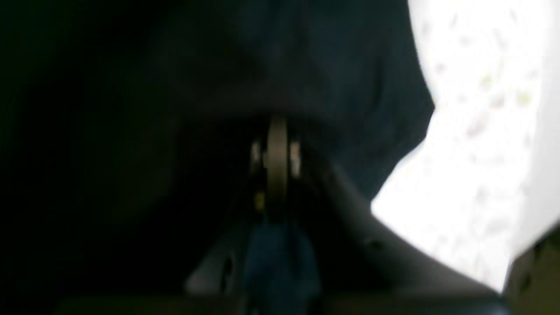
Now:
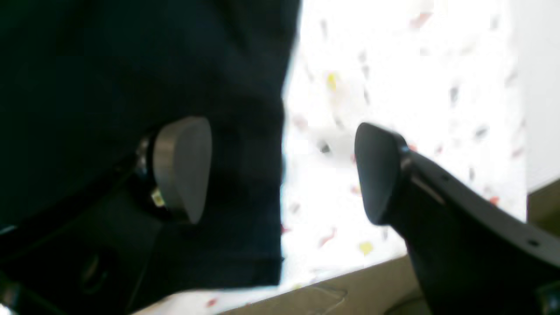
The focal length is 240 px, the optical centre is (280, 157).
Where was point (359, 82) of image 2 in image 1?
[421, 179]
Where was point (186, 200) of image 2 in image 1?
on the gripper
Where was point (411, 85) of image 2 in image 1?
[456, 181]
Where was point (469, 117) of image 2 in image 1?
[486, 204]
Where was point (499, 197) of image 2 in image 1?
[490, 262]
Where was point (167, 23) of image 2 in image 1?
[246, 115]
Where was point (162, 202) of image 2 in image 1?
on the gripper
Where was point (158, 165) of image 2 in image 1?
moved
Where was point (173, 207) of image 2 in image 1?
on the gripper
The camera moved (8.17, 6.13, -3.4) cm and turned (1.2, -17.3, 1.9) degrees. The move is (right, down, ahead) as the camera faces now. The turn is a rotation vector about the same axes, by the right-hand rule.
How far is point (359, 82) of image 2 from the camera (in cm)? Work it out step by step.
Same point in image 1: (421, 179)
Lens distortion: small
With the camera's turn undone = (421, 179) rotated by (-1.2, 17.3, -1.9) degrees = (546, 184)
Disparity in x = 546 − 359 = 187 px
Pixels from centre = 546 − 280 = 266 px
Depth = (focal length × move right − pixels from centre × move ahead) / disparity = (240 × 8.17 − 266 × (-3.4)) / 187 = (1960.8 − (-904.4)) / 187 = 2865.2 / 187 = 15.3 cm
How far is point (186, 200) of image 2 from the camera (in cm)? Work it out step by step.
Same point in image 1: it moves with the camera, so can't triangulate
Depth by eye ≈ 7.9 cm
